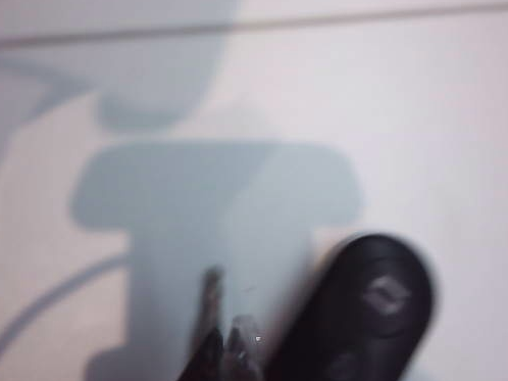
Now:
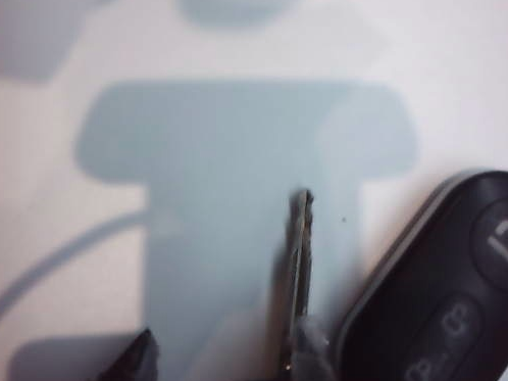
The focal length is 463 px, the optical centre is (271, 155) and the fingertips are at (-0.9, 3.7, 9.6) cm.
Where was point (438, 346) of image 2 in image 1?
out of view
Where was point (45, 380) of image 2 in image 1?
out of view
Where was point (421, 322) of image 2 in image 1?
[314, 373]
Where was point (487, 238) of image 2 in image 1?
[365, 293]
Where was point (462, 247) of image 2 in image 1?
[345, 303]
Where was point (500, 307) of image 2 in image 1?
[379, 352]
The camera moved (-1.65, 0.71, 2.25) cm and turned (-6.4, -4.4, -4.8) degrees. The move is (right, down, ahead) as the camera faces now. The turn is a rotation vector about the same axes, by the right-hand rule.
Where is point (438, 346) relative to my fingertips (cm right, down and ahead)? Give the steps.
In image 1: out of view, so can't triangulate
Depth by eye ≈ 10.2 cm
Right of the camera = (x - centre x) · depth / focal length = (438 - 271) · 10.2 / 463 = 3.7 cm
Down from the camera = (y - centre y) · depth / focal length = (346 - 155) · 10.2 / 463 = 4.2 cm
From the fingertips = (right, down, depth) - fingertips = (3.7, 4.2, 10.2) - (-0.9, 3.7, 9.6) = (4.6, 0.5, 0.6) cm
Is that point where the fingertips would close? maybe
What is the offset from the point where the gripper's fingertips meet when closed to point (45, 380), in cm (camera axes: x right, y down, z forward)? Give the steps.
In image 1: out of view, so can't triangulate
Depth by eye ≈ 10.8 cm
Right of the camera = (x - centre x) · depth / focal length = (45 - 271) · 10.8 / 463 = -5.3 cm
Down from the camera = (y - centre y) · depth / focal length = (380 - 155) · 10.8 / 463 = 5.2 cm
From the fingertips = (right, down, depth) - fingertips = (-5.3, 5.2, 10.8) - (-0.9, 3.7, 9.6) = (-4.4, 1.5, 1.2) cm
Is that point where the fingertips would close? no
